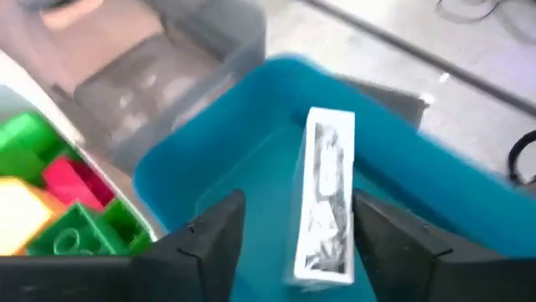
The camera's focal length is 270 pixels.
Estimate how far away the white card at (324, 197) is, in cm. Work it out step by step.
Real span: about 1.8 cm
Edges: (301, 197), (352, 197)
Span in pixels = 352 - 301 = 51 px
Distance from the camera = focal length * real span / span in pixels = 270 * 1.8 / 51 = 9.5 cm
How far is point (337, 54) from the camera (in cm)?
144.8
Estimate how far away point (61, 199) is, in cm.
17.1
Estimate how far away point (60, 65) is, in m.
0.248
